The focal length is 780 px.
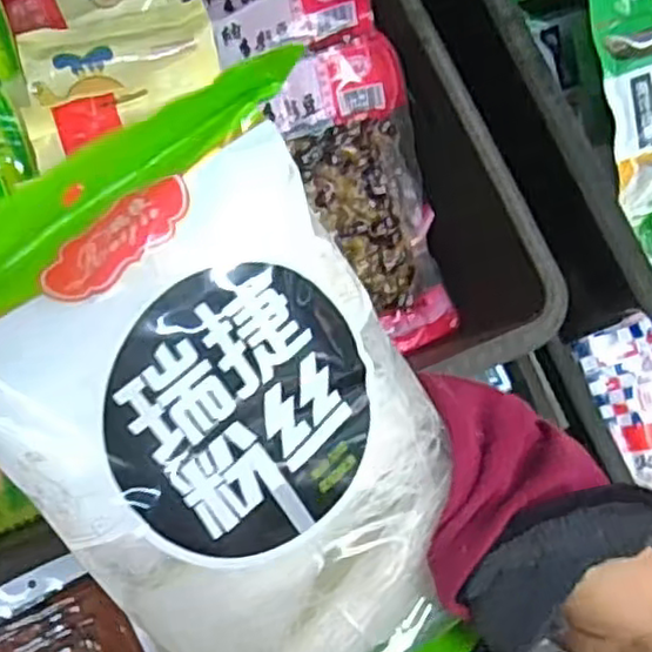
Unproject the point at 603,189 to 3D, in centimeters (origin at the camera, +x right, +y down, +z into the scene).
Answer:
(17.3, -8.4, 54.0)

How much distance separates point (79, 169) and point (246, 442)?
9.7cm

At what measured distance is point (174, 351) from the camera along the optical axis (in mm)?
226

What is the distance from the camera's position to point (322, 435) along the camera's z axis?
0.257 meters

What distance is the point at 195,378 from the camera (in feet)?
0.754

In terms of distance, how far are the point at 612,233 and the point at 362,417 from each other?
0.327 m

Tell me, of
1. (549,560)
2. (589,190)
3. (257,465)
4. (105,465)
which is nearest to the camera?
(105,465)

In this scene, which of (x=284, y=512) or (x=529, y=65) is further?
(x=529, y=65)

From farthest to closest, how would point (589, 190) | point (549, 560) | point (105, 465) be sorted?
point (589, 190) > point (549, 560) > point (105, 465)

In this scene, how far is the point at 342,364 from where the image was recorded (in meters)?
0.261

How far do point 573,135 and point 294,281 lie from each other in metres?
0.354

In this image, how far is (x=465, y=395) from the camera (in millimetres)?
318

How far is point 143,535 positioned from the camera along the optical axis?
9.02 inches

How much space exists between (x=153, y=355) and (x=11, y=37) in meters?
0.339

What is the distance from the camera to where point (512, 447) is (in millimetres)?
309

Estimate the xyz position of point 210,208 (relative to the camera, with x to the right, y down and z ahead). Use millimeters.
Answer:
(-35, -35, 237)

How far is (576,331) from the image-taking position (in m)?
0.627

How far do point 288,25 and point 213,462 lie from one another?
410 millimetres

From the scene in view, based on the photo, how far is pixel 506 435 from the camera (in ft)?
1.026

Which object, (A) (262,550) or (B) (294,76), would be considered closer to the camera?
(A) (262,550)

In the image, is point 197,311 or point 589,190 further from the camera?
point 589,190

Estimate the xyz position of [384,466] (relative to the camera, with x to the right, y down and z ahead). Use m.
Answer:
(0.020, 0.050, 0.277)

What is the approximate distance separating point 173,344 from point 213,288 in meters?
0.022
